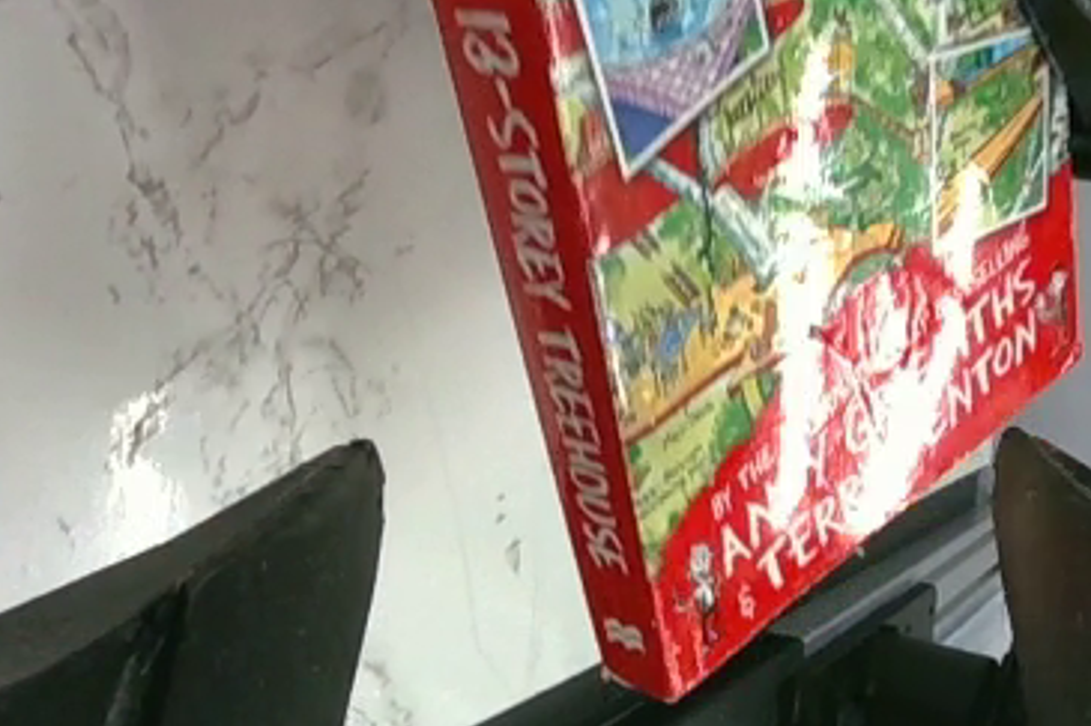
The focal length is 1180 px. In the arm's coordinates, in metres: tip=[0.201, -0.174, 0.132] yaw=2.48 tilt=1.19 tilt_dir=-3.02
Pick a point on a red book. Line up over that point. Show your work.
Red book: pixel (760, 109)
Where the gripper would land: (75, 371)
Gap right in the picture: about 0.038 m
Gap up in the picture: about 0.046 m
Picture right, in the arm's axes = (cos(yaw), sin(yaw)) = (cos(2.48), sin(2.48)) = (-0.789, 0.614)
Picture up, in the arm's axes = (-sin(yaw), cos(yaw)) = (-0.614, -0.789)
Move = gap right * picture right + gap up * picture up = 0.038 * (-0.789, 0.614) + 0.046 * (-0.614, -0.789) = (-0.058, -0.013) m
New position = tip + move = (0.201, -0.174) + (-0.058, -0.013) = (0.143, -0.187) m
Distance to move = sqrt((-0.058)^2 + (-0.013)^2) = 0.059 m
Already lined up (within 0.02 m)? 0.059 >= 0.02, so no
